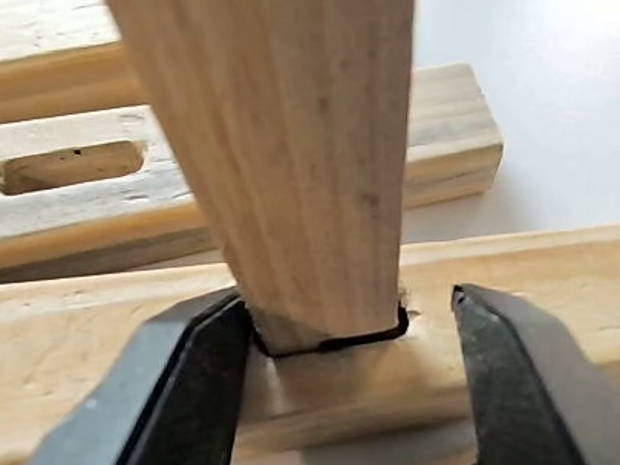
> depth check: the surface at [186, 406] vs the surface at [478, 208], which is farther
surface at [478, 208]
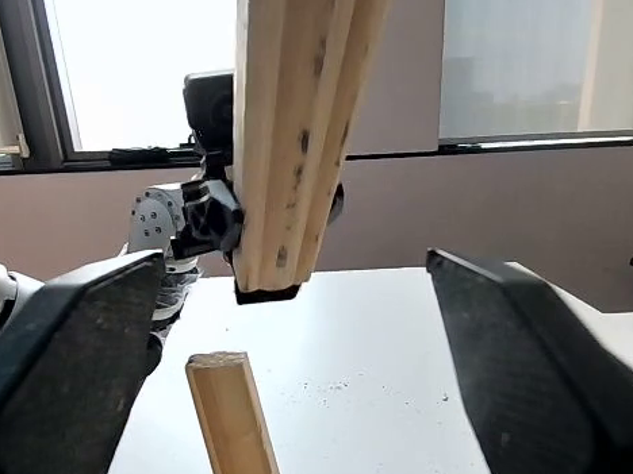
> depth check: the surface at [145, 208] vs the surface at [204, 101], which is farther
surface at [145, 208]
